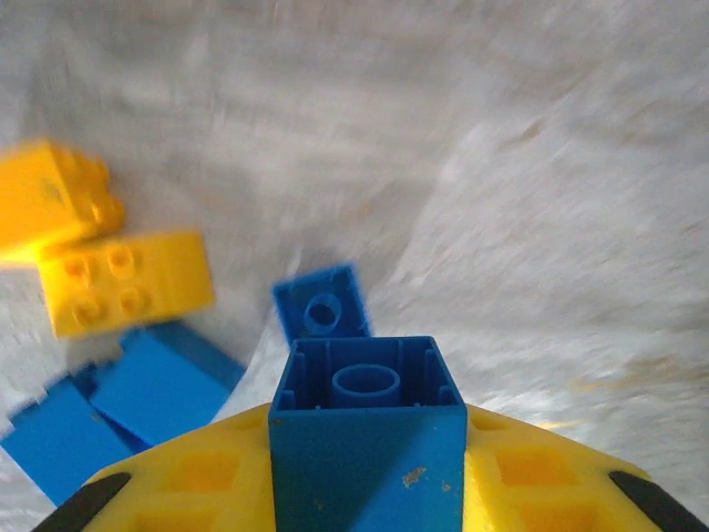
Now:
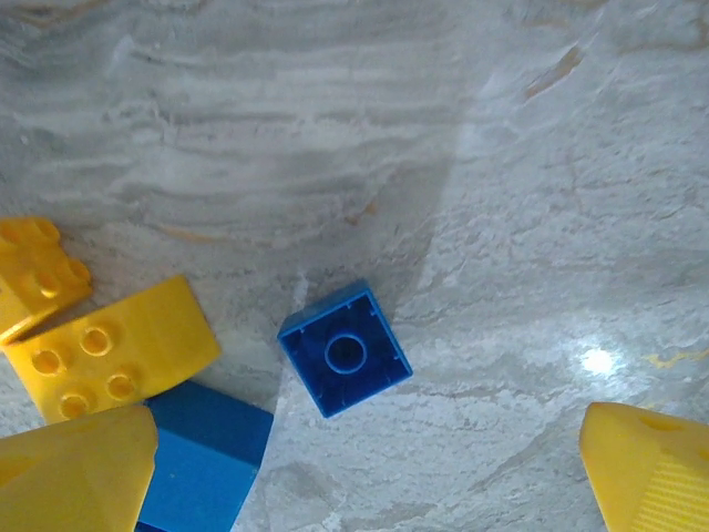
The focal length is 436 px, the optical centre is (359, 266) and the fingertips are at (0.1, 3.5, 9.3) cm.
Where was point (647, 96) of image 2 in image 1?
[589, 169]
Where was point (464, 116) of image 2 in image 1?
[449, 154]
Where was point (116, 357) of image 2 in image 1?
[132, 282]
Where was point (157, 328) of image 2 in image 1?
[172, 264]
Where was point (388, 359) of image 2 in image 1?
[353, 330]
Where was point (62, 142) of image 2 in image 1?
[131, 104]
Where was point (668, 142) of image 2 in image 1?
[602, 205]
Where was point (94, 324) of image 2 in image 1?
[123, 248]
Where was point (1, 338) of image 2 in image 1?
[50, 236]
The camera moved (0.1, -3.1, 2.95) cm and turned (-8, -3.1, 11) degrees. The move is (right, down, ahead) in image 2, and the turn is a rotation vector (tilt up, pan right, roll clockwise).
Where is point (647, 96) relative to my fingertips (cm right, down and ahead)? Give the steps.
In image 1: (589, 169)
Lens distortion: small
With the camera's turn undone = (589, 169) rotated by (8, 3.1, -11) degrees = (602, 50)
Disparity in y = 50 − 96 = -46 px
Pixels from centre = 50 − 266 = -216 px
Depth = (focal length × move down − pixels from centre × move ahead) ÷ disparity = (436 × (-3.1) − (-216) × 2.95) ÷ (-46) = (-1351.6 − (-637.2)) ÷ (-46) = -714.4 ÷ (-46) = 15.5 cm
Right of the camera ≈ 10.4 cm
Down from the camera ≈ -6.1 cm
Offset = (right, down, depth) − fingertips = (10.4, -6.1, 15.5) − (0.1, 3.5, 9.3) = (10.3, -9.6, 6.2) cm
Between the fingers? no
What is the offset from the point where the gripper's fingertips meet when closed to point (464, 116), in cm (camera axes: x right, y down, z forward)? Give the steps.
In image 1: (449, 154)
Lens distortion: small
With the camera's turn undone = (449, 154) rotated by (8, 3.1, -11) degrees = (448, 66)
Disparity in y = 66 − 116 = -50 px
Pixels from centre = 66 − 266 = -200 px
Depth = (focal length × move down − pixels from centre × move ahead) ÷ disparity = (436 × (-3.1) − (-200) × 2.95) ÷ (-50) = (-1351.6 − (-590)) ÷ (-50) = -761.6 ÷ (-50) = 15.2 cm
Right of the camera = (x − centre x) × depth ÷ focal length = (464 − 359) × 15.2 ÷ 436 = 3.7 cm
Down from the camera = (y − centre y) × depth ÷ focal length = (116 − 266) × 15.2 ÷ 436 = -5.2 cm
Offset = (right, down, depth) − fingertips = (3.7, -5.2, 15.2) − (0.1, 3.5, 9.3) = (3.6, -8.7, 5.9) cm
Between the fingers? no
